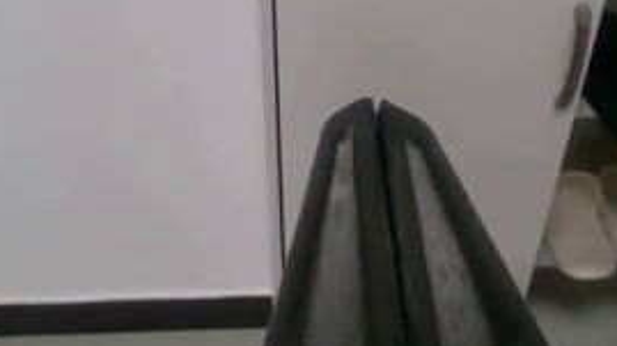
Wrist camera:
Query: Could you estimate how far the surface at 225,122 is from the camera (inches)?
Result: 34.6 in
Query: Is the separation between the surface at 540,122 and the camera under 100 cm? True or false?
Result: True
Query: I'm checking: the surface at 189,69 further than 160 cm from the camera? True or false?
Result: False
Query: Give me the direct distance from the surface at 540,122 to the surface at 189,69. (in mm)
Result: 406 mm
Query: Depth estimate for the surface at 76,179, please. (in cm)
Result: 92.2 cm
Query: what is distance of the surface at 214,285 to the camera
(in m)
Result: 1.062 m
